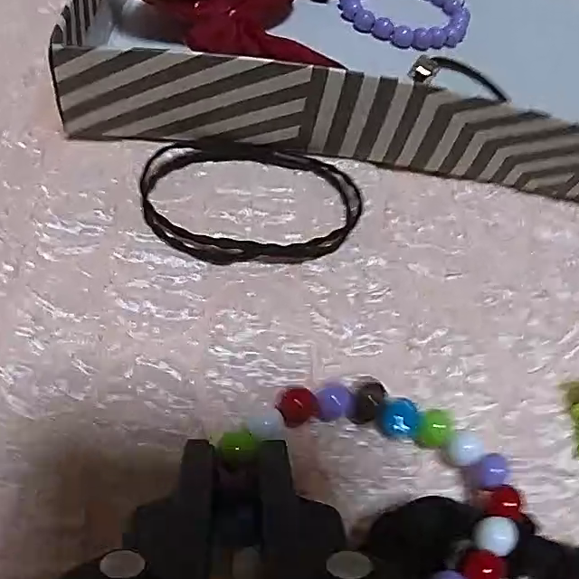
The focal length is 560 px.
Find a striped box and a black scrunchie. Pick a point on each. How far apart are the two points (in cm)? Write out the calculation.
Striped box: at (114, 93), depth ≈ 15.7 cm
Black scrunchie: at (170, 158), depth ≈ 17.3 cm
Offset in the image plane ≈ 2.3 cm
Depth offset = 17.3 - 15.7 = 1.6 cm
Total distance = sqrt(offset in the image plane^2 + depth offset^2) = sqrt(2.3^2 + 1.6^2) = 2.8 cm
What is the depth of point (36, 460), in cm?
12.3
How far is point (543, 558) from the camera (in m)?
0.110
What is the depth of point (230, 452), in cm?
12.1
